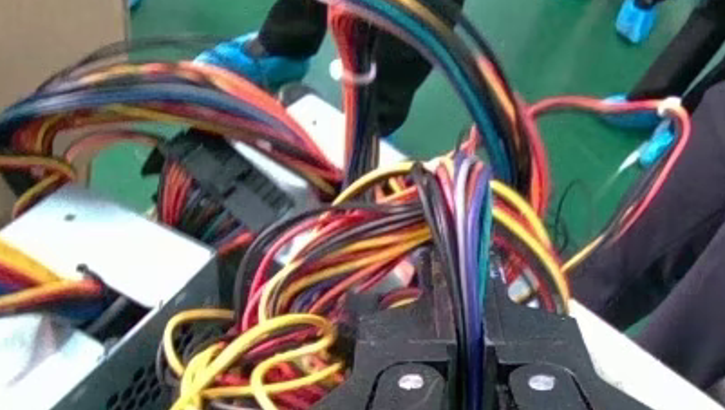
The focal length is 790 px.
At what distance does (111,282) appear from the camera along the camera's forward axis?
25.7cm

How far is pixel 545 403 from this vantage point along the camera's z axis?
0.107m

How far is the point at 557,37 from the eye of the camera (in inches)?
87.04

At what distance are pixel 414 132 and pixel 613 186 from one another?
1.605 ft

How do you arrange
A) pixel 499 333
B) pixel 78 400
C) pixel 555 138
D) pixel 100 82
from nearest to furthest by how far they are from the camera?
pixel 499 333 < pixel 78 400 < pixel 100 82 < pixel 555 138

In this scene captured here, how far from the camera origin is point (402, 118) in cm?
167.2

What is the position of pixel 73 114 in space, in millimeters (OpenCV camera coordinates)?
(-101, -31, 286)

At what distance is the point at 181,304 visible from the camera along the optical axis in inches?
10.23

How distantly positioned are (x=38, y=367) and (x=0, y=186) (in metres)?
0.159

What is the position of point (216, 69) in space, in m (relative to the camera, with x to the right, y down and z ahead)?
(-0.052, -0.048, 0.293)

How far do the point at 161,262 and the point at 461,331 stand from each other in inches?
6.00

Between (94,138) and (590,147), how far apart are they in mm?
1723

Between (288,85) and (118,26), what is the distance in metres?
1.389

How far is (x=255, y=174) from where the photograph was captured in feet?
0.953

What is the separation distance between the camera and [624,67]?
221.0 cm

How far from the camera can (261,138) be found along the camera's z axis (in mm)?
288

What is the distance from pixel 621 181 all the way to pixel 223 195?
1.705m

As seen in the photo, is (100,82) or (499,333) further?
(100,82)

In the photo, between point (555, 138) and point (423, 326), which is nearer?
point (423, 326)

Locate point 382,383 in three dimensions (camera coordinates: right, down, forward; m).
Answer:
(0.003, 0.027, 0.116)

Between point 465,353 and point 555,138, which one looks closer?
point 465,353

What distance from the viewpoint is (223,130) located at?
288 millimetres

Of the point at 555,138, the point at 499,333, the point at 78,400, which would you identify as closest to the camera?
the point at 499,333
